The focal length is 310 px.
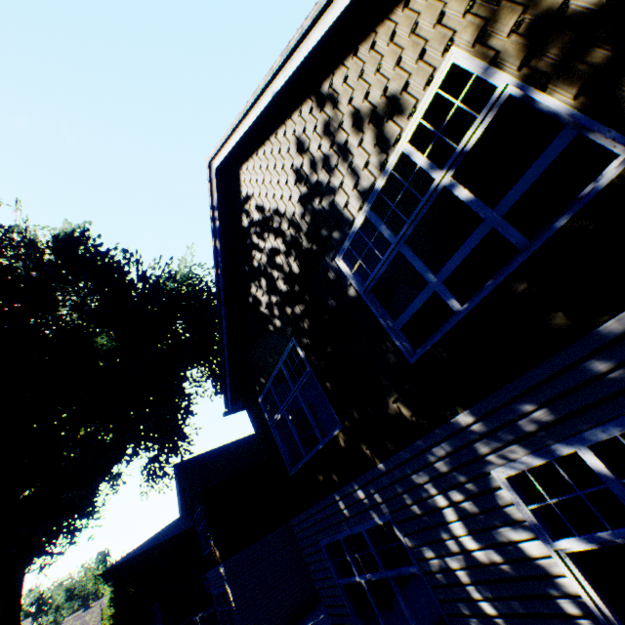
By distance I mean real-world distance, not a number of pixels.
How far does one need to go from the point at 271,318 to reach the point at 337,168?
364 cm

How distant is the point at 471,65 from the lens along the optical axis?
309 cm

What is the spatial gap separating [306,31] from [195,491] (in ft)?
58.9

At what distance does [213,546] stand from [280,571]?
11.6ft

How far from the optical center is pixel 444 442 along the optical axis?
392cm

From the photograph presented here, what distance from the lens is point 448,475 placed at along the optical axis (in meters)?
3.94

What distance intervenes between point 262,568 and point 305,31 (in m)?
19.4

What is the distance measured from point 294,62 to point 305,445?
16342 mm

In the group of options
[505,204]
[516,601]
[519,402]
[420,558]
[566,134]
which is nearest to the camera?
[519,402]

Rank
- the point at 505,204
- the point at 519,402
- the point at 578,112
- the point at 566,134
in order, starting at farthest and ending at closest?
1. the point at 505,204
2. the point at 566,134
3. the point at 519,402
4. the point at 578,112

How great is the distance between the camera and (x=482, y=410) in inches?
137

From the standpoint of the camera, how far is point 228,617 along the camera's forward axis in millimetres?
14852

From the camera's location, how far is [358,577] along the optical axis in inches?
228

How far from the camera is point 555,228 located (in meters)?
2.72

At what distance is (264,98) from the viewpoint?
216 inches

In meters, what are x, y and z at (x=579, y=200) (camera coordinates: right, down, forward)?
(2.19, -0.92, 2.56)

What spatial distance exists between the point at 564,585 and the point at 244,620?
15.9m

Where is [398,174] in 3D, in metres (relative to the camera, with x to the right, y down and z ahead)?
(2.85, -4.56, 10.32)

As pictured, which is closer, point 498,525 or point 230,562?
point 498,525

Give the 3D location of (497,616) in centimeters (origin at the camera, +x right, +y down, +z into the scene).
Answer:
(217, 356, 366)

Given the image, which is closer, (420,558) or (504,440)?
(504,440)

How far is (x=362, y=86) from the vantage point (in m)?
4.22

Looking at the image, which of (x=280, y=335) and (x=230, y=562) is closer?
(x=280, y=335)
